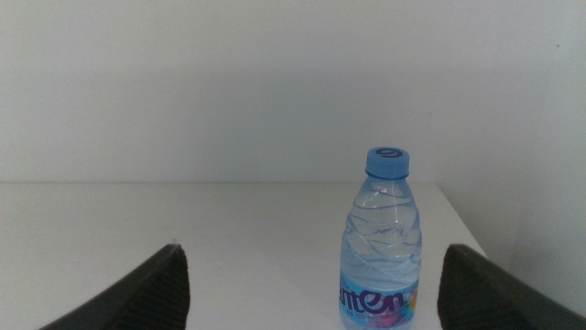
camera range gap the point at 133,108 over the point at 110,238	10.3 centimetres
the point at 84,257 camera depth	47.3 centimetres
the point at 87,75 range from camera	59.4 centimetres
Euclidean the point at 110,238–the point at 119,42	26.7 centimetres
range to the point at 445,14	54.5 centimetres
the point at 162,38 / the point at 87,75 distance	12.6 centimetres
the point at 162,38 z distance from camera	56.9 centimetres
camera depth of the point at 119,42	57.3 centimetres
